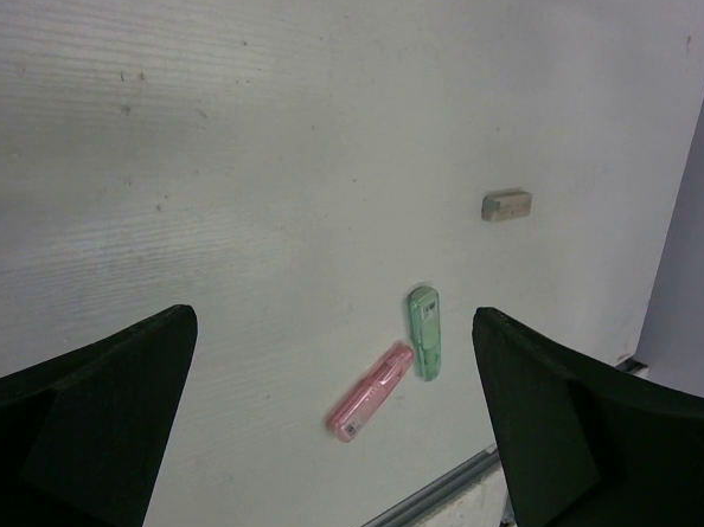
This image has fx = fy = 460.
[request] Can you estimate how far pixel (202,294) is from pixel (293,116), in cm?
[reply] 10.7 cm
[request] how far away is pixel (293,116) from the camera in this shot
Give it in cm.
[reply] About 24.9 cm.
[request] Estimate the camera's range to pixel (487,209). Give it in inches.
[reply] Roughly 14.7 in from the viewpoint.
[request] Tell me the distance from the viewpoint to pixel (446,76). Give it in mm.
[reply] Maybe 310 mm.
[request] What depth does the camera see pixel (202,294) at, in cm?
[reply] It's roughly 24.4 cm from the lens.
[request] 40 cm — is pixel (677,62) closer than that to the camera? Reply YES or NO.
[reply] NO
